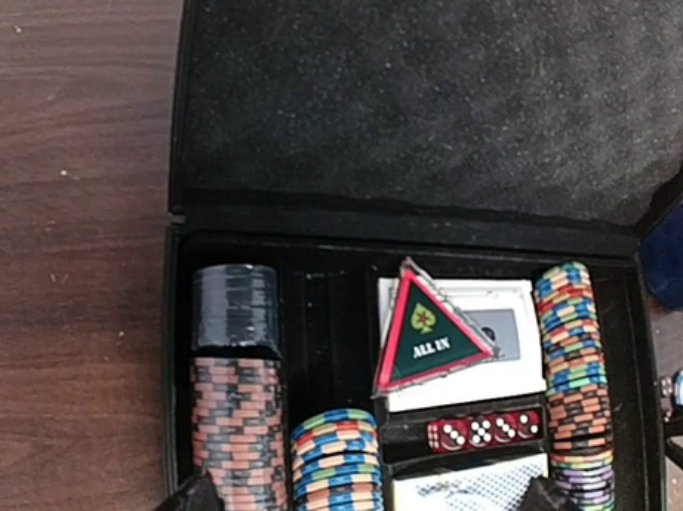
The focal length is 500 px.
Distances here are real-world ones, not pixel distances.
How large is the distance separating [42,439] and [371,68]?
0.219 metres

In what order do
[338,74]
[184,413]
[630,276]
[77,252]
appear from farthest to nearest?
[630,276] → [77,252] → [184,413] → [338,74]

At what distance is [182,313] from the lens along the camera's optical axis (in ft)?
0.698

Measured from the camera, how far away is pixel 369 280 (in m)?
0.244

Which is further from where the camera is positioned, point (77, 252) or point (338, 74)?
point (77, 252)

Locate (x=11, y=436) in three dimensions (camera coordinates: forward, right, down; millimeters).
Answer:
(190, -157, 85)

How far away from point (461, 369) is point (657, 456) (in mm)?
167

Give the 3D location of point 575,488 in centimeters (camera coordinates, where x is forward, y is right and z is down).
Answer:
(23.1, 12.6, 12.8)

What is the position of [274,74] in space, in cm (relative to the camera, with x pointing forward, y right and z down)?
(17.5, -2.5, -6.6)

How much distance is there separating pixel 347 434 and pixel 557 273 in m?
0.152

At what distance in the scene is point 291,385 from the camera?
0.724 ft

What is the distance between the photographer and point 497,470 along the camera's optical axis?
230mm

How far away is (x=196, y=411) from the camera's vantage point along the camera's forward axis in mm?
192

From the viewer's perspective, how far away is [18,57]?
24.0 cm

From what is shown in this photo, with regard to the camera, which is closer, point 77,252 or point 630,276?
point 77,252

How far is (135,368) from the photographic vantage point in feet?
0.720

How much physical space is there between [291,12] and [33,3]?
221mm

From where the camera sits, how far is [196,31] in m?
0.153

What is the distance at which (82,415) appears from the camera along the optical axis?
205mm

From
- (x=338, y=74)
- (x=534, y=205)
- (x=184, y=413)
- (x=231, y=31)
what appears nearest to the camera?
(x=231, y=31)

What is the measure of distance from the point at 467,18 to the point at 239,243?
13.3 centimetres

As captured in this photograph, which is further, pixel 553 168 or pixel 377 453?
pixel 553 168

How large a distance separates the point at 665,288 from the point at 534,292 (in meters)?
0.140
